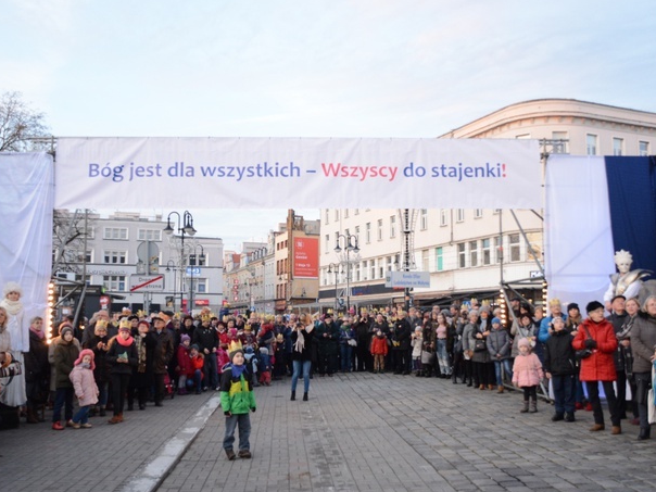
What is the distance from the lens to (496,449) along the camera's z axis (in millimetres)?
9272

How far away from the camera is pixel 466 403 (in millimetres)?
14452

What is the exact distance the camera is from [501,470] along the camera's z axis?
312 inches

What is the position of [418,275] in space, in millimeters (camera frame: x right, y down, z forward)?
(4199, 1361, 32300)

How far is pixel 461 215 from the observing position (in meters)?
51.3

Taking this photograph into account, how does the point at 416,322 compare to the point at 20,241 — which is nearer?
the point at 20,241

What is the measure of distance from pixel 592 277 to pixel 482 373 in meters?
4.84

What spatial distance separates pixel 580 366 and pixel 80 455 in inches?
302

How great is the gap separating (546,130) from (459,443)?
3917cm

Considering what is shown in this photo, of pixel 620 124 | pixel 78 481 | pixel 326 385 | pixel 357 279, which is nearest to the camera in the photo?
pixel 78 481

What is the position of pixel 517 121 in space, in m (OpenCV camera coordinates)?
(12.44, -8.20, 45.94)

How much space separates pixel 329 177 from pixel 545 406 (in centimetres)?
618

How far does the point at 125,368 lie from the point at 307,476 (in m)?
6.08

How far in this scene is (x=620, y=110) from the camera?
47946 mm

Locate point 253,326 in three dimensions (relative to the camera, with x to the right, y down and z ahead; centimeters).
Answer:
(-242, 261, 2249)

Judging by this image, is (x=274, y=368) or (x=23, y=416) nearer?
(x=23, y=416)

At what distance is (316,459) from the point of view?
875cm

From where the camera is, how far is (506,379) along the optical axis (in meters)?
17.2

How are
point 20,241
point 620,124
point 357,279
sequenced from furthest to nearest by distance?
point 357,279
point 620,124
point 20,241

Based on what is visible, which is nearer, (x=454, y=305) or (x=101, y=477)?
(x=101, y=477)

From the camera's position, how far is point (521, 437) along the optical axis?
10.2m

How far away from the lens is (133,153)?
13258 mm

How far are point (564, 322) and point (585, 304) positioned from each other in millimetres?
1562
